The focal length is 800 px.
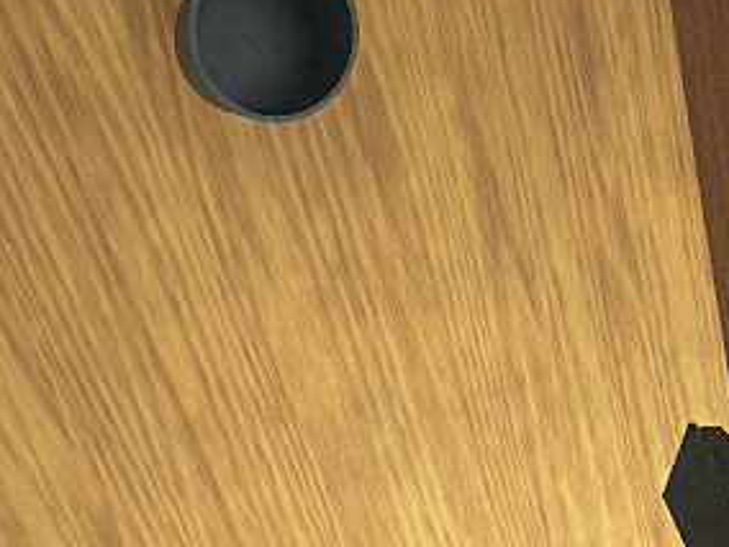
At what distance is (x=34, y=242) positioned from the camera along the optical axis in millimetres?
423

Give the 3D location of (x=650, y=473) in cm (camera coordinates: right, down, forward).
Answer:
(20.9, 14.7, 59.1)

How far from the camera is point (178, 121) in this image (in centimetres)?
43.2

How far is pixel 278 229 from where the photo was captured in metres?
0.463

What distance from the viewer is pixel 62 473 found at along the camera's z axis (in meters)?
0.456

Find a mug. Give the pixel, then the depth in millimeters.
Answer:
(260,24), 430 millimeters

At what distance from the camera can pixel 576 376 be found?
0.551m

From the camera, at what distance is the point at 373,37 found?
45.5 cm

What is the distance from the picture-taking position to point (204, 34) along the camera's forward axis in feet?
1.385

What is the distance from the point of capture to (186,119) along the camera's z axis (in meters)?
0.433
